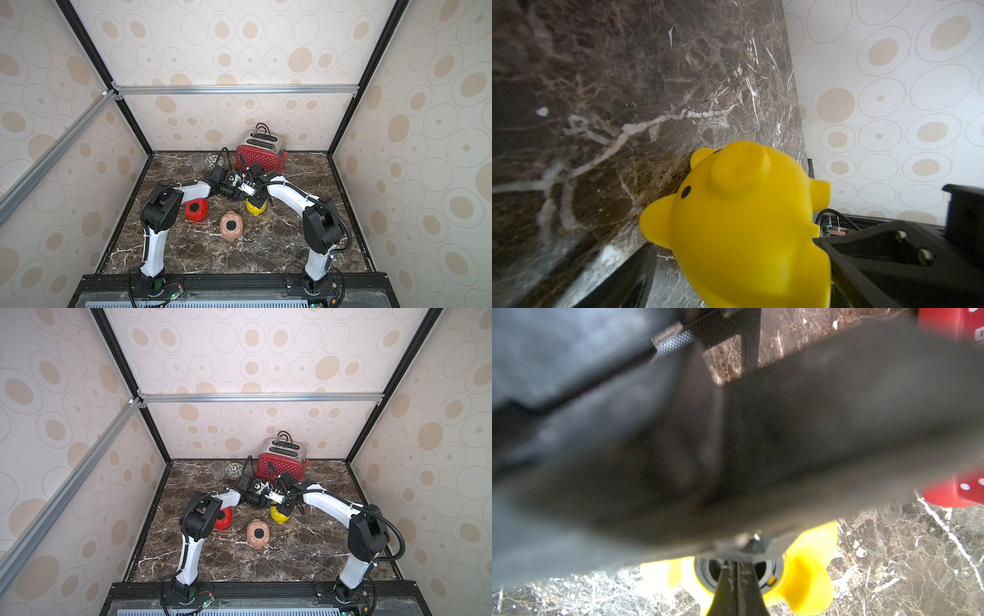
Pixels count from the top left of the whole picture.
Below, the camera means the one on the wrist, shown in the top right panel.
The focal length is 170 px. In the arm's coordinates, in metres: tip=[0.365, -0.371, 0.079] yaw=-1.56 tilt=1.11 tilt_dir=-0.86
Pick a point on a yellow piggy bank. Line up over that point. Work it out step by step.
Yellow piggy bank: pixel (745, 226)
Going straight down, the gripper lands at: (736, 251)
Error right in the image ~ -0.014 m (measured in the arm's xy plane; from this camera angle, the point appears right of the landing spot)
Error up in the image ~ 0.016 m
Image right, in the arm's axes = (cos(yaw), sin(yaw)) = (cos(-1.56), sin(-1.56)) = (0.011, -1.000)
Image up, in the arm's axes = (-sin(yaw), cos(yaw)) = (1.000, 0.011)
Move = error right * image right + error up * image up = -0.014 * (0.011, -1.000) + 0.016 * (1.000, 0.011) = (0.016, 0.014) m
New position = tip + move = (0.365, -0.371) + (0.016, 0.014) = (0.381, -0.357) m
Distance to move = sqrt(0.016**2 + 0.014**2) = 0.021 m
Lined up before the move (within 0.02 m)? 0.021 >= 0.02, so no
